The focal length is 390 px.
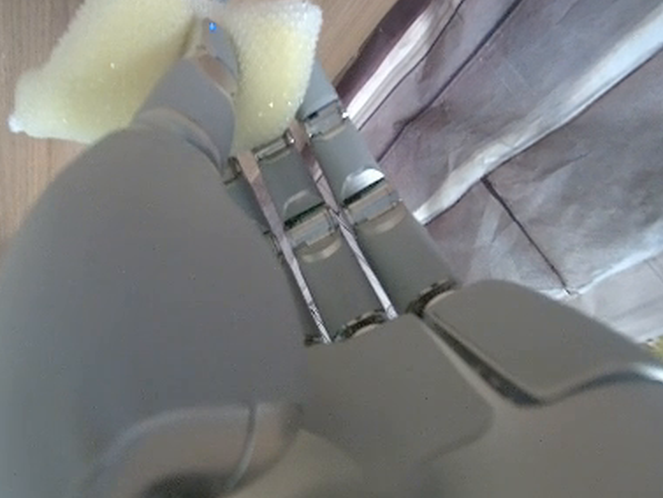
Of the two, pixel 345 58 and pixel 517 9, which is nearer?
pixel 517 9

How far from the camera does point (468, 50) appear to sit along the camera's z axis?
48.9 centimetres

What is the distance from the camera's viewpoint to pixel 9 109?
251 millimetres

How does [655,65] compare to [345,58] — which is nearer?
[655,65]

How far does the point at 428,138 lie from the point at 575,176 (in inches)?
6.64

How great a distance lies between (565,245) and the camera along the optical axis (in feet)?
1.477

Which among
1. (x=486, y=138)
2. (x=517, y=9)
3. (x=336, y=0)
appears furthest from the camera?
(x=486, y=138)

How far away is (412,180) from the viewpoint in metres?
0.575

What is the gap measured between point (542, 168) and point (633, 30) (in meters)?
0.128

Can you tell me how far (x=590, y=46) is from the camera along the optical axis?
432 mm

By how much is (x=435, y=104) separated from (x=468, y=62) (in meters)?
0.058

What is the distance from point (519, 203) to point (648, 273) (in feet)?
0.405

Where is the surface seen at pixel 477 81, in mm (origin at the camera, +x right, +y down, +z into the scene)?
(168, -183, 503)

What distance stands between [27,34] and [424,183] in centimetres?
46.5

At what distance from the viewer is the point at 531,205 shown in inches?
18.42

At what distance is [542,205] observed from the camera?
46.2 centimetres

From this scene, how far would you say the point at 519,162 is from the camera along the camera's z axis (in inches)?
18.83

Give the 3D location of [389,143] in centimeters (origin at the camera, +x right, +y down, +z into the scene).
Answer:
(7.7, -13.8, 57.9)

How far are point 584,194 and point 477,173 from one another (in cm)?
10.7

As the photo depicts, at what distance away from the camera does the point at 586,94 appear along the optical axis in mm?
449

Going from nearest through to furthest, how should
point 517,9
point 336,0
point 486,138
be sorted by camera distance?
1. point 336,0
2. point 517,9
3. point 486,138

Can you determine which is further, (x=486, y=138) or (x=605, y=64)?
(x=486, y=138)

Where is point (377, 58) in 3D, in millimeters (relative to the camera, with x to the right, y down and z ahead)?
(54, -228, 530)
